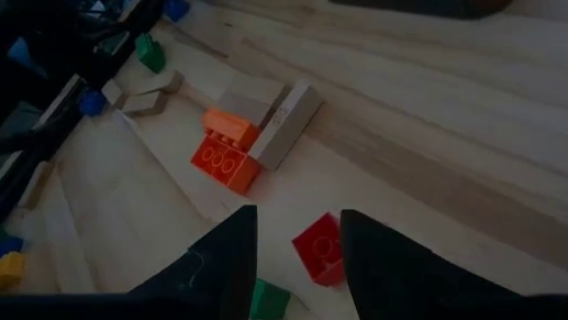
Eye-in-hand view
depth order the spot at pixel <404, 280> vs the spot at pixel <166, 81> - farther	the spot at pixel <166, 81>
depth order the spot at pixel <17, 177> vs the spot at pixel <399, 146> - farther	the spot at pixel <17, 177>
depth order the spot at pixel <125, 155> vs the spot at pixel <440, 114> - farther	the spot at pixel <125, 155>
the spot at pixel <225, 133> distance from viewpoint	306 mm
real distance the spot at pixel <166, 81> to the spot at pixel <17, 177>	348 mm
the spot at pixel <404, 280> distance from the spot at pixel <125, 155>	446 mm
